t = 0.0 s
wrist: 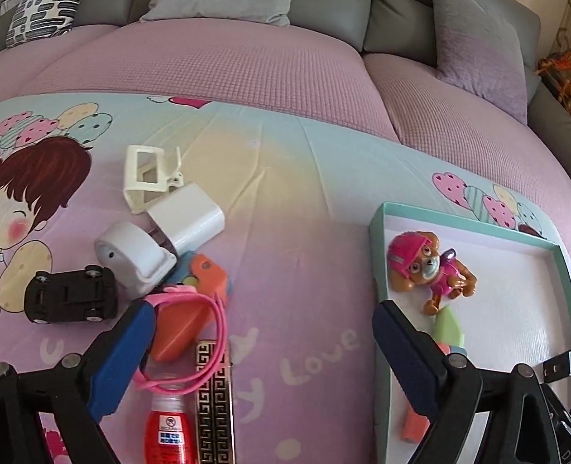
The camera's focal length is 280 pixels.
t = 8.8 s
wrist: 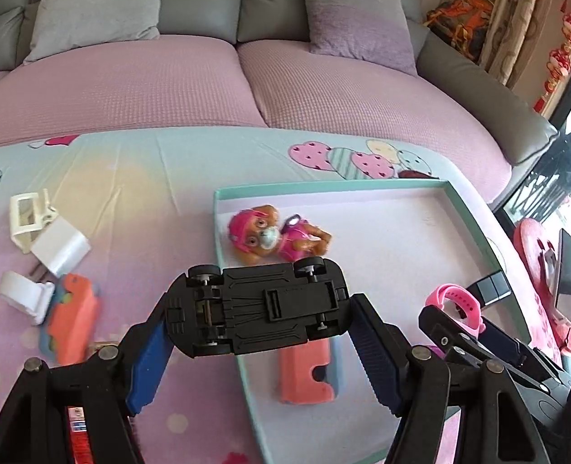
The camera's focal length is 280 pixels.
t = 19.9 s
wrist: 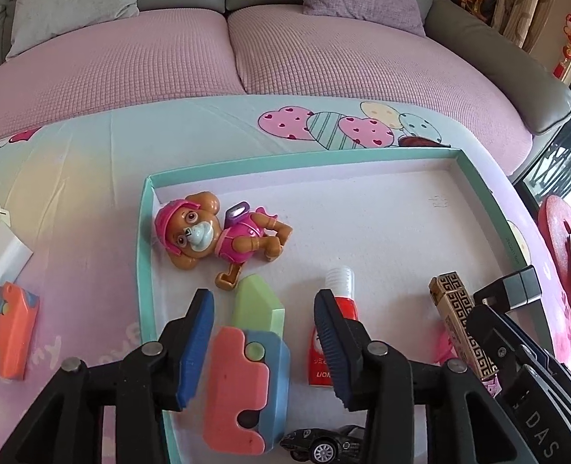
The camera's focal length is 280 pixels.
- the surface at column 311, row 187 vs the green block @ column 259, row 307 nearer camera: the green block @ column 259, row 307
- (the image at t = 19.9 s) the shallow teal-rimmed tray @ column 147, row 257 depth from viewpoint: 15.3 cm
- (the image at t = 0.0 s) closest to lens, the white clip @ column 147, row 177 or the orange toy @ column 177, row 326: the orange toy
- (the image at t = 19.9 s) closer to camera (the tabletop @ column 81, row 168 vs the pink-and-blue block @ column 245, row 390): the pink-and-blue block
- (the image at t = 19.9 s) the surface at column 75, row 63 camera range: 31.4 cm
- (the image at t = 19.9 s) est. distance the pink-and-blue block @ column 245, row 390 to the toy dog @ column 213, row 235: 8.7 cm
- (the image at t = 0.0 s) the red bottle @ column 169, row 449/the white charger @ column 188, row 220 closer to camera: the red bottle
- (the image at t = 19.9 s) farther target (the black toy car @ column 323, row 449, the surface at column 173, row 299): the surface at column 173, row 299
